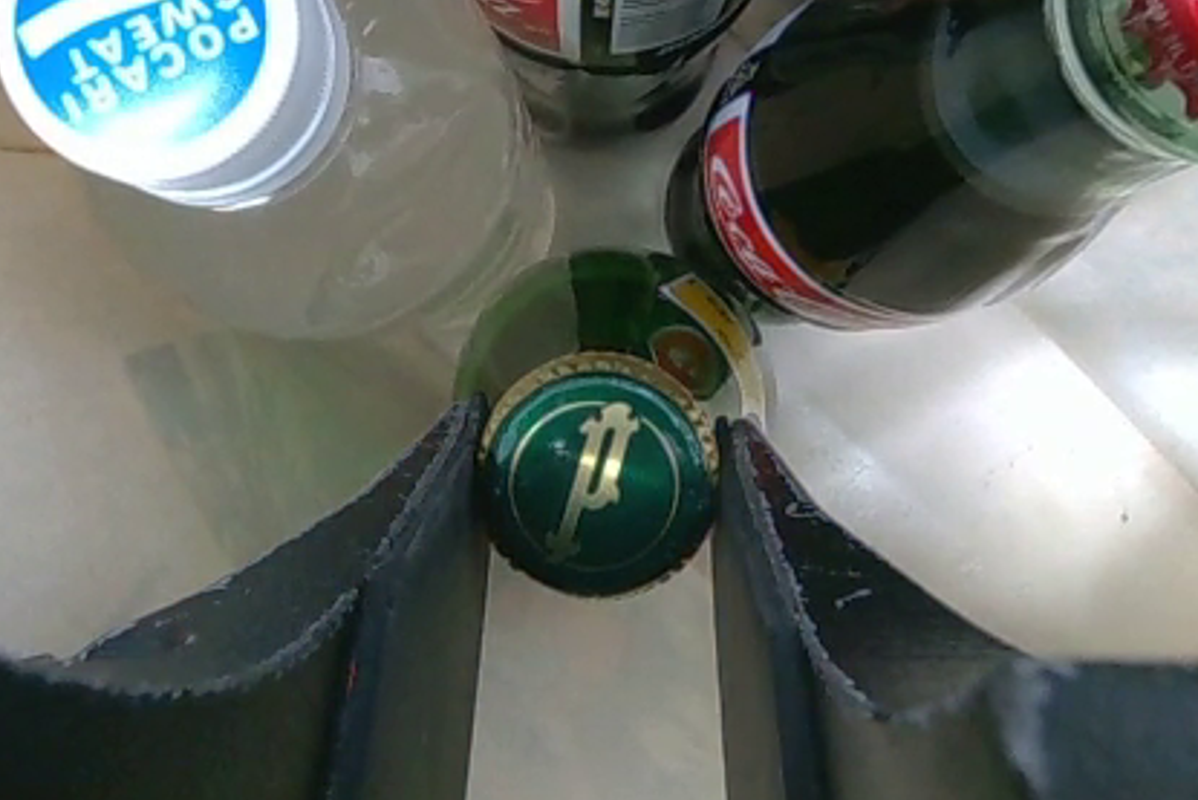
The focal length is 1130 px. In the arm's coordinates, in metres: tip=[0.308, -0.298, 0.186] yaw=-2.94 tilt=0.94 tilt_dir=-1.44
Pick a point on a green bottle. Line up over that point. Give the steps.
Green bottle: pixel (584, 371)
Spot straight below the gripper: (609, 439)
Gap right in the picture ≈ -0.003 m
Gap up in the picture ≈ 0.009 m
Picture right, in the arm's axes = (cos(yaw), sin(yaw)) = (cos(-2.94), sin(-2.94)) = (-0.980, -0.200)
Picture up, in the arm's axes = (-sin(yaw), cos(yaw)) = (0.200, -0.980)
Move = gap right · picture right + gap up · picture up = -0.003 · (-0.980, -0.200) + 0.009 · (0.200, -0.980) = (0.005, -0.008) m
Goal = tip + move = (0.308, -0.298) + (0.005, -0.008) = (0.313, -0.306) m
Distance to move = √(0.005² + (-0.008)²) = 0.009 m
Already lined up (within 0.02 m)? 0.009 < 0.02, so yes
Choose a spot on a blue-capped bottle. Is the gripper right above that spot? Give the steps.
Blue-capped bottle: pixel (284, 96)
Spot straight below the gripper: (609, 439)
Gap right in the picture ≈ -0.034 m
Gap up in the picture ≈ 0.035 m
Picture right, in the arm's axes = (cos(yaw), sin(yaw)) = (cos(-2.94), sin(-2.94)) = (-0.980, -0.200)
Picture up, in the arm's axes = (-sin(yaw), cos(yaw)) = (0.200, -0.980)
Move = gap right · picture right + gap up · picture up = -0.034 · (-0.980, -0.200) + 0.035 · (0.200, -0.980) = (0.040, -0.028) m
Goal = tip + move = (0.308, -0.298) + (0.040, -0.028) = (0.348, -0.326) m
Distance to move = √(0.040² + (-0.028)²) = 0.049 m
Lined up (within 0.02 m)? 0.049 ≥ 0.02, so no
